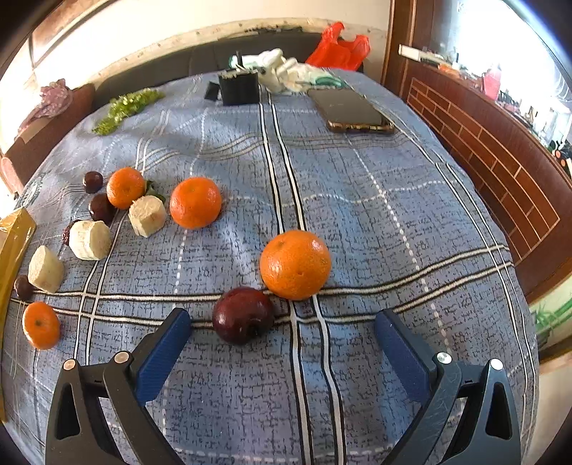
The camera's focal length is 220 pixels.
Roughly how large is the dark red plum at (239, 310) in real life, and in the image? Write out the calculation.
Real span ≈ 2.5 cm
Endpoints: (228, 290), (254, 337)
Span in pixels = √((254 − 228)² + (337 − 290)²) = 54 px
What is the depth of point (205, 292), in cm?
11.6
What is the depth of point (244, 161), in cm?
17.8
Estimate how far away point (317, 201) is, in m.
0.148
